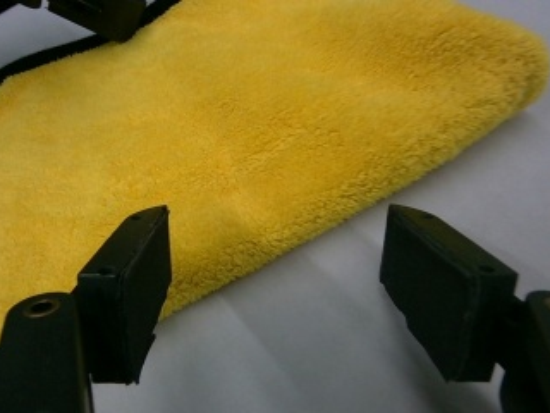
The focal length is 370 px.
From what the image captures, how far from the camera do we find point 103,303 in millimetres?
63

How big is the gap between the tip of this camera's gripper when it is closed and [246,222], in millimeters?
13

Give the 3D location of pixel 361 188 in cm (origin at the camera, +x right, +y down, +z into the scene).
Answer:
(2.7, -0.6, 12.2)

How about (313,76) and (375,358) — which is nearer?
(375,358)

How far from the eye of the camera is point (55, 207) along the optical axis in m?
0.144

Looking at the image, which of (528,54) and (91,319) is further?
(528,54)

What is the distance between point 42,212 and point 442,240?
143 mm

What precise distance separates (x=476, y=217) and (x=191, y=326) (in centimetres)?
9.4

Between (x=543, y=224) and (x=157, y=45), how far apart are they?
179 mm

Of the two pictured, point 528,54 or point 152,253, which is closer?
point 152,253

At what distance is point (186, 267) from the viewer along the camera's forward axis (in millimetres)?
117

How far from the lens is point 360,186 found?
0.400ft

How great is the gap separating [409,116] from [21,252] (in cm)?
14.6

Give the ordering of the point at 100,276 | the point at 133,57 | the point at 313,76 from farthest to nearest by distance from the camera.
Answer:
1. the point at 133,57
2. the point at 313,76
3. the point at 100,276

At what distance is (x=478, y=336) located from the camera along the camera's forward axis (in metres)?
0.067

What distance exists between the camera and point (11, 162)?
16.5 cm

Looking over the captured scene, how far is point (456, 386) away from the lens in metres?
0.093

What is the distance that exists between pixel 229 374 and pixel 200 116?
0.101 m

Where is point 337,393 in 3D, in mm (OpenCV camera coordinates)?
(16, 49, 99)

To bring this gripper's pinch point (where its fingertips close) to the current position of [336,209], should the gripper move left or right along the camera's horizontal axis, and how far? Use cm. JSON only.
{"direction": "right", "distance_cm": 2.0}

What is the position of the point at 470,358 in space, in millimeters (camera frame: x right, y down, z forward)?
(34, 27, 69)

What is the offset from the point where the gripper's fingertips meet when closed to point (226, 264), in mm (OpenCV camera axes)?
(-15, 10, 6)

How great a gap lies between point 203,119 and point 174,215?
0.155 feet

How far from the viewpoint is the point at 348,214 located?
0.123 metres

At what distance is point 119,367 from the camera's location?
0.066 m

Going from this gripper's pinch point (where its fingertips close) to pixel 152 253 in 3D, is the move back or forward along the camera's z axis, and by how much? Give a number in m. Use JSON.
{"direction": "back", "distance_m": 0.034}

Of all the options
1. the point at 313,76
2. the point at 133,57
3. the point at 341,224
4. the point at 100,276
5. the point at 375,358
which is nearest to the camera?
the point at 100,276
